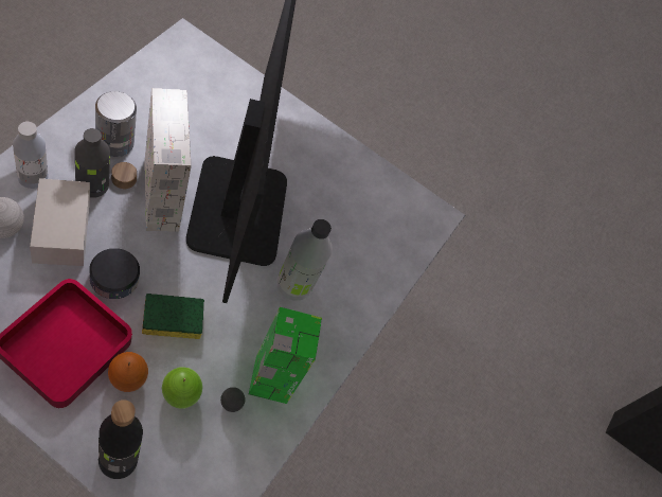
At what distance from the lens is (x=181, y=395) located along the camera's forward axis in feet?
3.865

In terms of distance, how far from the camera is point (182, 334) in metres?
1.269

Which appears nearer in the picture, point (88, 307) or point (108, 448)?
point (108, 448)

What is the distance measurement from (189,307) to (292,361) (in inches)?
9.80

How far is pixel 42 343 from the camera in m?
1.209

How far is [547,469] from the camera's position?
7.599ft

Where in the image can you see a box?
(285, 355)

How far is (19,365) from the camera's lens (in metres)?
1.155

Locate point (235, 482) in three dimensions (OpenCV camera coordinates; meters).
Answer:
(-0.149, 0.366, 1.187)

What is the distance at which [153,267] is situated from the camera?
4.380 ft

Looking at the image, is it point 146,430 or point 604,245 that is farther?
point 604,245

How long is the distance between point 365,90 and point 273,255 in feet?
5.423

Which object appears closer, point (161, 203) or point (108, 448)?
point (108, 448)

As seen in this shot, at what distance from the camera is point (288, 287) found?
1.348 m

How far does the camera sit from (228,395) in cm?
121.5

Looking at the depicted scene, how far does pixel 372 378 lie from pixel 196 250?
1.084 m

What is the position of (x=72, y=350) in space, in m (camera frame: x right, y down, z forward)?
(-0.421, 0.166, 1.218)

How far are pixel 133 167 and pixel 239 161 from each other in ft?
0.824

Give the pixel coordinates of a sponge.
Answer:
(173, 316)
